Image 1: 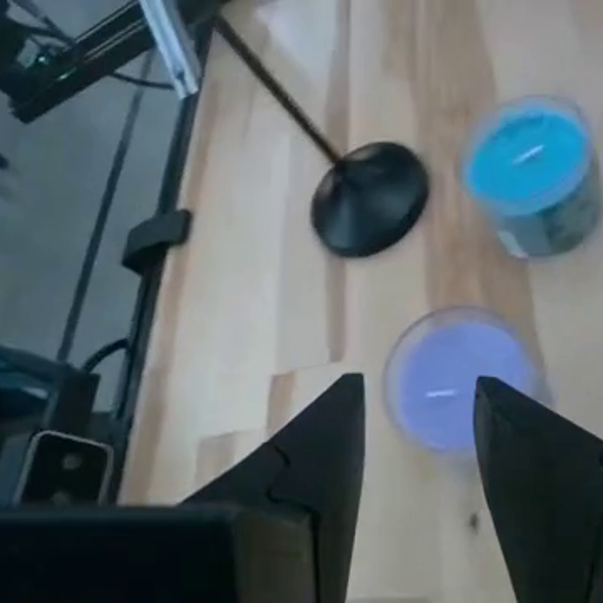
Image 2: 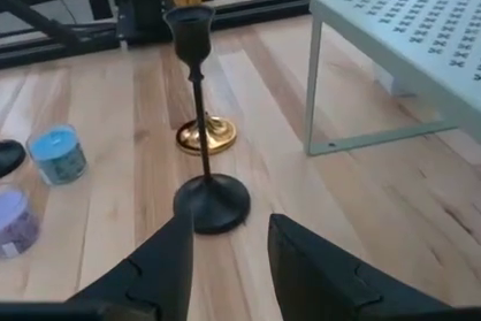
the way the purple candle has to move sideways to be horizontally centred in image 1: left.
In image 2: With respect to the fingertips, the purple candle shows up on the left side of the frame.
